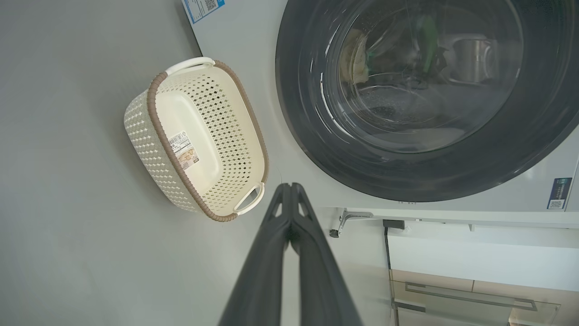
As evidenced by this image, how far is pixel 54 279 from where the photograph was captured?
1.026ft

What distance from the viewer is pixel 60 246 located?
32.7 cm

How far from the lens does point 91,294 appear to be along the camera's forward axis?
0.352 meters

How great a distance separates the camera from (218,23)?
44.2cm

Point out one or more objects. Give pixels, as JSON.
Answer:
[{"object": "door", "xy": [298, 136]}]

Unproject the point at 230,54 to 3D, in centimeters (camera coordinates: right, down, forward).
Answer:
(-12.1, -21.3, 45.7)

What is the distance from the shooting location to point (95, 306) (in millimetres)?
355

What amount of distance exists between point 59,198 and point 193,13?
0.417m

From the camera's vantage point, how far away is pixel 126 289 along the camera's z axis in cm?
40.0

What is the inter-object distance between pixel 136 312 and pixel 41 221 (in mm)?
237

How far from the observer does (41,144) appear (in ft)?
1.060

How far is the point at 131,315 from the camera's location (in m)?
0.401

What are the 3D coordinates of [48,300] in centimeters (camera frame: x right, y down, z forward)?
(-35.6, 21.2, 30.1)

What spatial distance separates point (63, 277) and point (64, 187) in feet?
0.458
